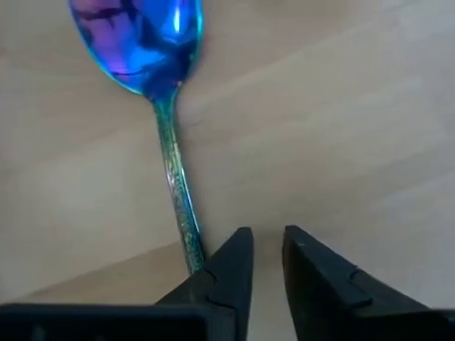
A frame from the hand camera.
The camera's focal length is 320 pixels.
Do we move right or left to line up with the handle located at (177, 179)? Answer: Left
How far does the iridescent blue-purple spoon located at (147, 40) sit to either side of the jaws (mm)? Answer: 38 millimeters to the left
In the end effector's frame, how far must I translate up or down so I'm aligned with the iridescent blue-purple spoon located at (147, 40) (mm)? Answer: 64 millimeters up
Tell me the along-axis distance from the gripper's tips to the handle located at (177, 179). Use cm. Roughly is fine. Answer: Roughly 1 centimeter
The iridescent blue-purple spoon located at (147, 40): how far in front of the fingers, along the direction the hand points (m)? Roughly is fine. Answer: Roughly 0.02 meters
